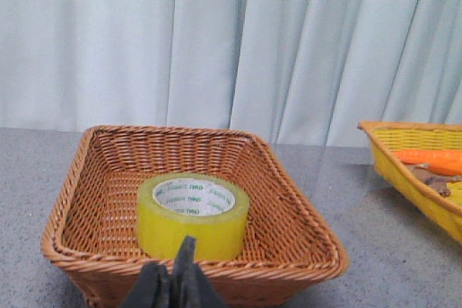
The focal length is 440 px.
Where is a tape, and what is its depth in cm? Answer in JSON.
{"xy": [204, 206], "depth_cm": 47.1}
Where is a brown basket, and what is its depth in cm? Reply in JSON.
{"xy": [292, 251], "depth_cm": 41.1}
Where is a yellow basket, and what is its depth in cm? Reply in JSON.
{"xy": [388, 136], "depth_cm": 68.1}
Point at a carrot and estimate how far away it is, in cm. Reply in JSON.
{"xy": [445, 162], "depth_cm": 65.8}
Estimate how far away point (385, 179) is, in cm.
63.9
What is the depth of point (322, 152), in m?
0.80
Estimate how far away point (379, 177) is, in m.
0.70
